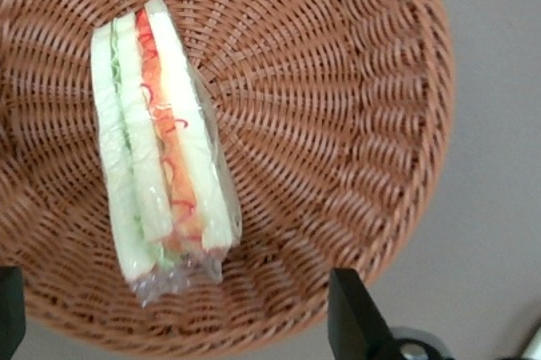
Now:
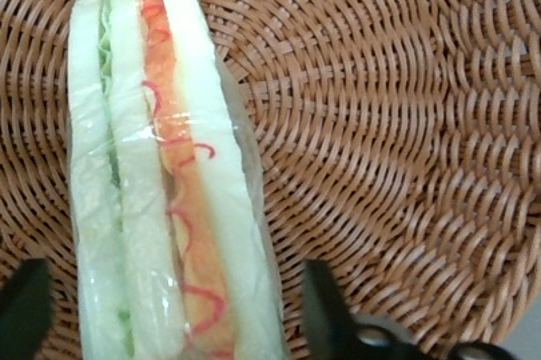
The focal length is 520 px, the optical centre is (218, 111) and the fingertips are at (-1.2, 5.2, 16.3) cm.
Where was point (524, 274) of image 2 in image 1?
[410, 201]
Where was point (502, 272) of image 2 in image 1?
[397, 201]
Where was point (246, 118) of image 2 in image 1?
[212, 105]
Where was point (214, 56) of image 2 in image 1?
[187, 65]
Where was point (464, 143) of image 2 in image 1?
[373, 115]
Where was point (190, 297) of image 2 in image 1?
[175, 205]
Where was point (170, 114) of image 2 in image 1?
[159, 102]
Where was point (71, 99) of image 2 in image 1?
[96, 98]
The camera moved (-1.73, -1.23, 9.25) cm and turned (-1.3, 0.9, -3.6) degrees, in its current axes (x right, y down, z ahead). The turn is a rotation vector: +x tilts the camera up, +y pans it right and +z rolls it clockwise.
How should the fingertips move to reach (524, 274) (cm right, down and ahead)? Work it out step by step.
In image 1: (410, 201)
Lens distortion: small
Without the rotation = (410, 201) rotated by (1.3, -0.9, 3.6) degrees = (394, 200)
Shift in x = 394 − 524 = -130 px
Pixels from centre = 394 − 218 = 176 px
Depth = (focal length × move right − pixels from centre × move ahead) / shift = (520 × (-1.73) − 176 × 9.25) / (-130) = (-899.6 − 1628) / (-130) = -2527.6 / (-130) = 19.4 cm
Right of the camera ≈ 11.5 cm
Down from the camera ≈ 6.2 cm
Offset = (right, down, depth) − fingertips = (11.5, 6.2, 19.4) − (-1.2, 5.2, 16.3) = (12.7, 1.0, 3.1) cm
Between the fingers? no
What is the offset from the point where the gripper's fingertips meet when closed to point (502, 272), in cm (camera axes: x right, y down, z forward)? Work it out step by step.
In image 1: (397, 201)
Lens distortion: small
Without the rotation = (397, 201) rotated by (1.3, -0.9, 3.6) degrees = (382, 199)
Shift in x = 382 − 502 = -120 px
Pixels from centre = 382 − 218 = 164 px
Depth = (focal length × move right − pixels from centre × move ahead) / shift = (520 × (-1.73) − 164 × 9.25) / (-120) = (-899.6 − 1517) / (-120) = -2416.6 / (-120) = 20.1 cm
Right of the camera ≈ 11.0 cm
Down from the camera ≈ 6.4 cm
Offset = (right, down, depth) − fingertips = (11.0, 6.4, 20.1) − (-1.2, 5.2, 16.3) = (12.2, 1.2, 3.8) cm
Between the fingers? no
